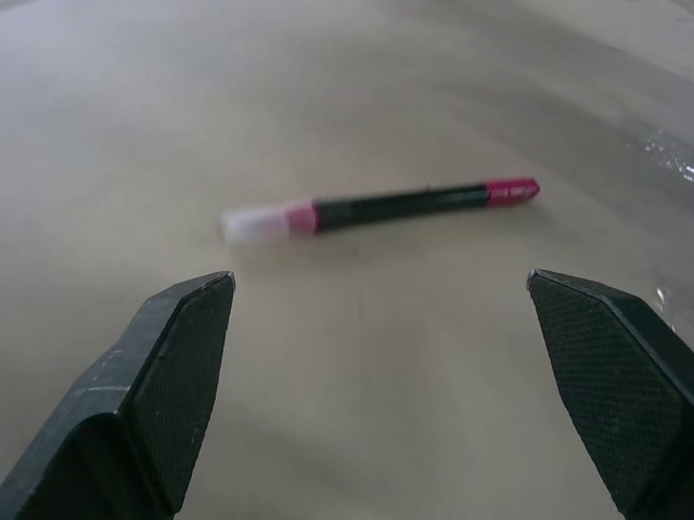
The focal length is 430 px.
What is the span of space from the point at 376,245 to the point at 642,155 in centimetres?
17.6

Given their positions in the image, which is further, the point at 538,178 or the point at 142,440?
the point at 538,178

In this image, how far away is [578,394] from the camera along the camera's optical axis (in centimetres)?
7.7

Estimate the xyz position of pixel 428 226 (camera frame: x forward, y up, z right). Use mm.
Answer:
(166, 13, 33)

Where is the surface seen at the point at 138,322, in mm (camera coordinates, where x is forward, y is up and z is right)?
(70, -10, -34)

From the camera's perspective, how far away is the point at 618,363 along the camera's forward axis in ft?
0.224

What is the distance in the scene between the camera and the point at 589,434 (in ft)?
0.238

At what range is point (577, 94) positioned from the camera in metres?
0.252

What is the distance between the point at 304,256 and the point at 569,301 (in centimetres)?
8.4

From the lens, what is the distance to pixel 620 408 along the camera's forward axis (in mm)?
67

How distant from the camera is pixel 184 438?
0.228ft

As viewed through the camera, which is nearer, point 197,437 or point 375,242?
point 197,437

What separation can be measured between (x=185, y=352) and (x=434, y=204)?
119 mm

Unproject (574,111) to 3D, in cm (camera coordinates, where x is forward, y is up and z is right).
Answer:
(24.0, 8.6, 13.1)

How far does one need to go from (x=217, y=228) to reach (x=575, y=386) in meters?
0.111

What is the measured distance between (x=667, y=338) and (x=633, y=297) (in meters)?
0.011

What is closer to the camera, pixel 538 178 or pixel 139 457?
pixel 139 457

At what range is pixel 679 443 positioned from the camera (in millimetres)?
56

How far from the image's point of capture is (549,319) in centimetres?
8.9

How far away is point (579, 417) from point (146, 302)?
0.263ft

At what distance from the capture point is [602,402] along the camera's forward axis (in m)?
0.071
